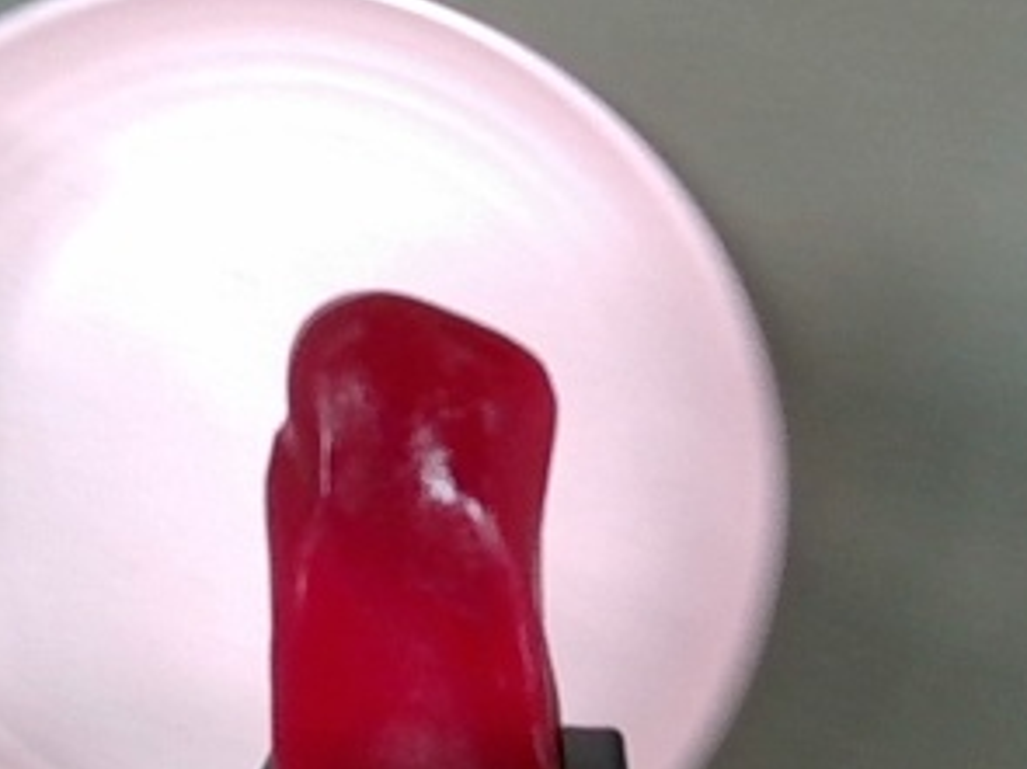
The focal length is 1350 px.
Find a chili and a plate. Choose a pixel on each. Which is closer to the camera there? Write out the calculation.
Chili: at (416, 544), depth ≈ 12.7 cm
Plate: at (5, 436), depth ≈ 27.2 cm
Compare the depths: 12.7 < 27.2
Closer: chili
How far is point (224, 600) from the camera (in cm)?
28.0
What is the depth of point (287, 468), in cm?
13.2
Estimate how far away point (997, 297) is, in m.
0.279
